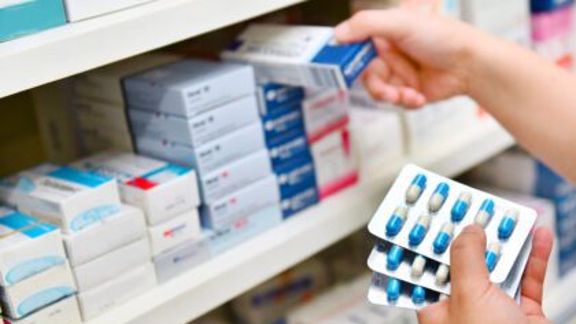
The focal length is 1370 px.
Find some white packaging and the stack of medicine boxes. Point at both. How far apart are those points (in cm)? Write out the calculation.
White packaging: pixel (301, 55), depth: about 100.2 cm
Stack of medicine boxes: pixel (209, 140), depth: about 98.8 cm
Difference in the image plane: about 9.1 cm
Depth difference = 100.2 - 98.8 = 1.4 cm
Distance = sqrt(difference in the image plane^2 + depth difference^2) = sqrt(9.1^2 + 1.4^2) = 9.2 cm
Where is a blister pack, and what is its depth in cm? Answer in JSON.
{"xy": [434, 232], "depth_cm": 87.9}
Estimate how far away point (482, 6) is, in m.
1.186
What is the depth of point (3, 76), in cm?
83.1
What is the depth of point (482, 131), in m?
1.213
